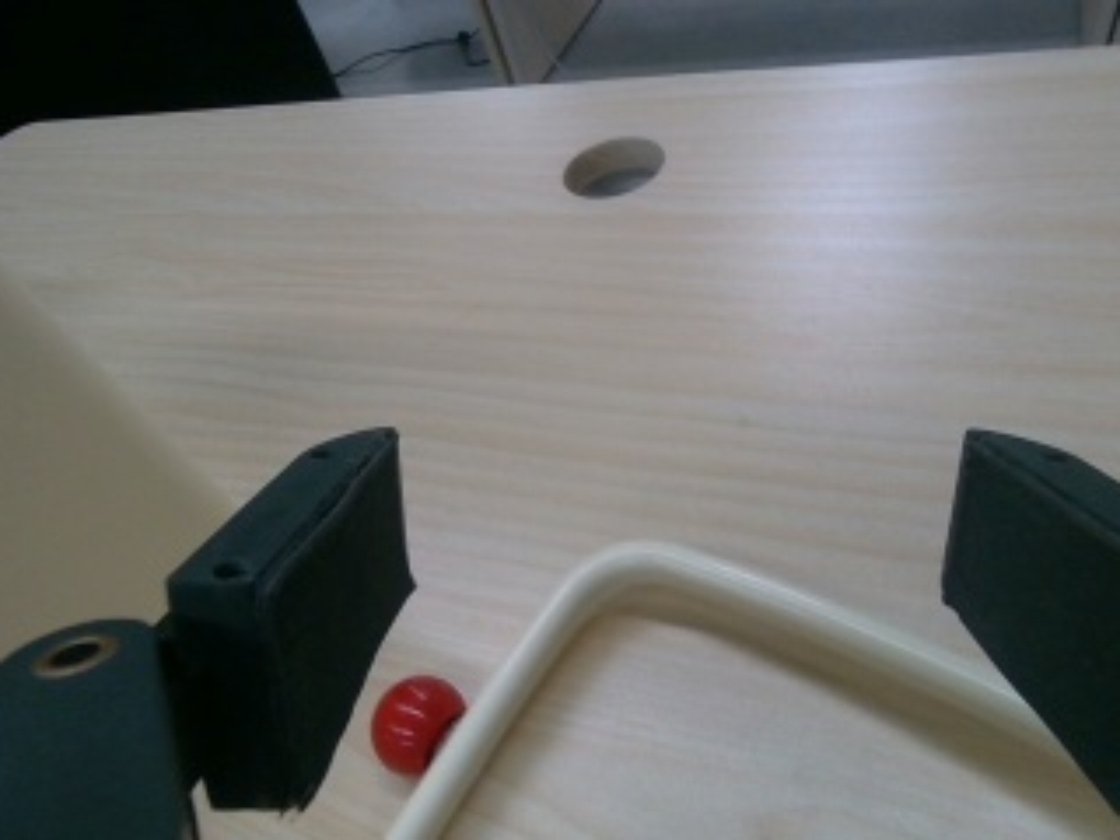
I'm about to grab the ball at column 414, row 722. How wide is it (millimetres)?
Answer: 19
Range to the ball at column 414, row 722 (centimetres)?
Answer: 19.5
